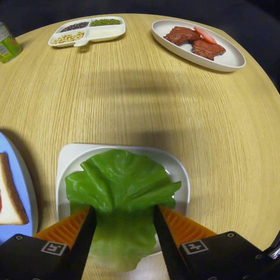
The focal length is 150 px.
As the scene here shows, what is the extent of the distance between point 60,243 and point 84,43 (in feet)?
0.951

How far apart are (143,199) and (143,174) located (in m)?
0.029

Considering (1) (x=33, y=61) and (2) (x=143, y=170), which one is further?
(1) (x=33, y=61)

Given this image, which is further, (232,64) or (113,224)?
(232,64)

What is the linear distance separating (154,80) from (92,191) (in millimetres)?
181

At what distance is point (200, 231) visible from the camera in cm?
8.3

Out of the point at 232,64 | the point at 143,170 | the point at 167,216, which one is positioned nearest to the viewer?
the point at 167,216

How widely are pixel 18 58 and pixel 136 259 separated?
1.534 ft

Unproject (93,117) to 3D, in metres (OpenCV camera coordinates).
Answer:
(-0.055, -0.031, 0.172)

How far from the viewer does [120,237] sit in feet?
0.387

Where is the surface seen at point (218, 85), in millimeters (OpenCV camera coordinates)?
(131, -105, 211)

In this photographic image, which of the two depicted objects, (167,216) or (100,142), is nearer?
(167,216)

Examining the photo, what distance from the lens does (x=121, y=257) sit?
0.359ft

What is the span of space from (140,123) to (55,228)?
150 millimetres

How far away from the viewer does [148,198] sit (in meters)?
0.137

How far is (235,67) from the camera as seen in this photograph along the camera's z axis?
0.194 m

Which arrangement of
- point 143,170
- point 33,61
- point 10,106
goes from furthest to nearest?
point 33,61 → point 10,106 → point 143,170

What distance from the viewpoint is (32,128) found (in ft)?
0.528

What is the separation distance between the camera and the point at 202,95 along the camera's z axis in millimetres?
199

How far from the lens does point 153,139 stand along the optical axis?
17.1 centimetres

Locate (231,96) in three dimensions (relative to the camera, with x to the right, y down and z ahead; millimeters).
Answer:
(154, -84, 207)

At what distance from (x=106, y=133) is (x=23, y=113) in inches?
5.28

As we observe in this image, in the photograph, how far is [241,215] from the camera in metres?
0.151
